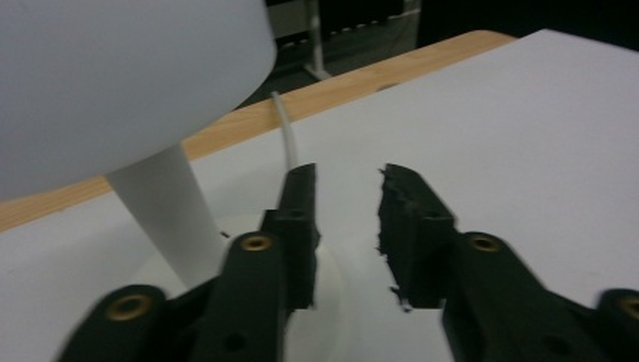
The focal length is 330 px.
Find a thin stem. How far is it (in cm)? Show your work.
Pixel: (162, 219)
Edges: (147, 231), (205, 204)
Span in the image = √((205 − 147)² + (231 − 204)²) = 64 px
Physical span ≈ 2.0 cm
Distance from the camera = focal length × physical span ÷ span in the image = 330 × 2.0 ÷ 64 = 10.3 cm
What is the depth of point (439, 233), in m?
0.077
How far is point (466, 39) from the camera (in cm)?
48.9
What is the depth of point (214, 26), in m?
0.061
